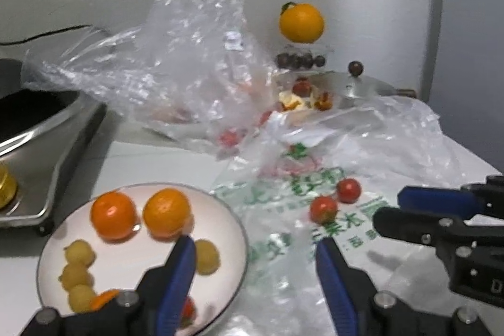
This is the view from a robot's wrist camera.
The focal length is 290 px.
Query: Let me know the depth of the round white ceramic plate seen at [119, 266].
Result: Close to 21.9 cm.
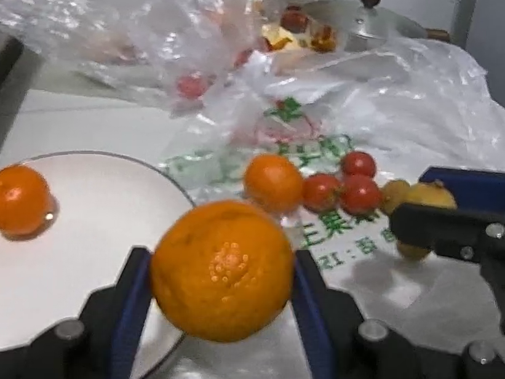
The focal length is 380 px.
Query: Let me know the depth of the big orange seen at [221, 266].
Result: Close to 9.7 cm.
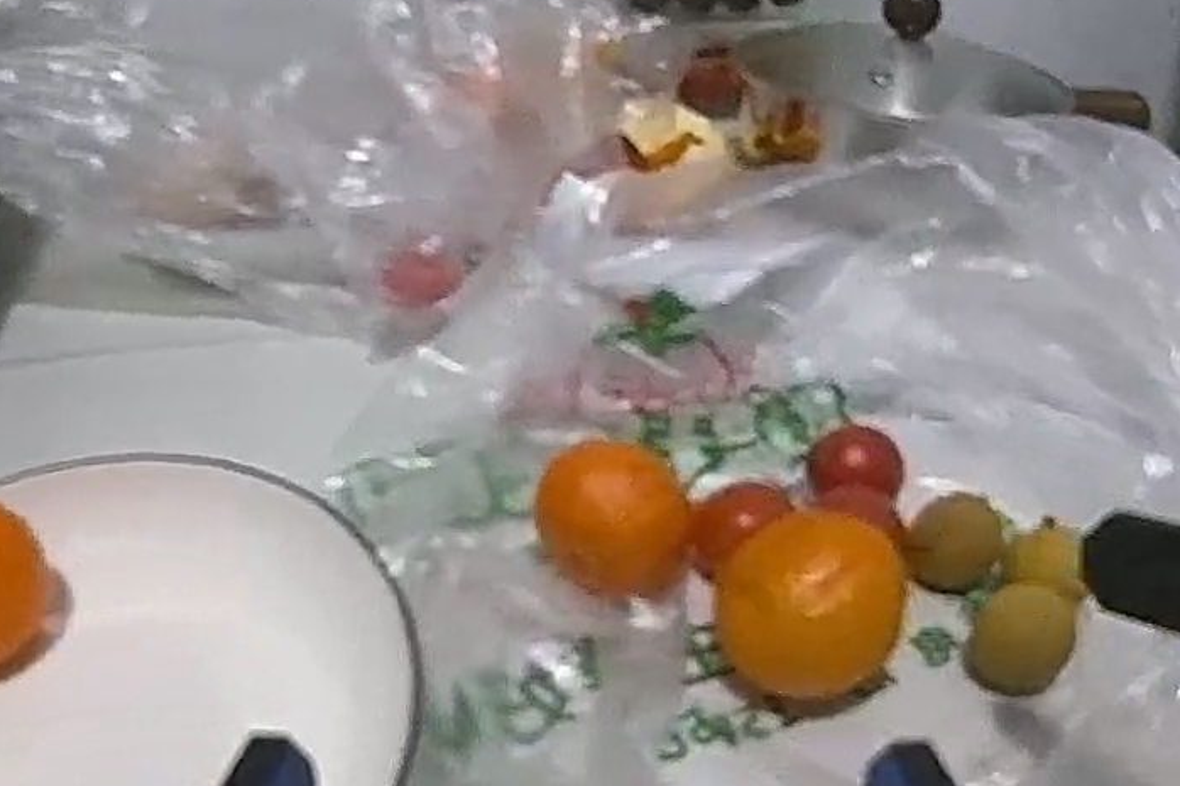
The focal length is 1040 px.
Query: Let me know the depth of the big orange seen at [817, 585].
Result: Close to 21.9 cm.
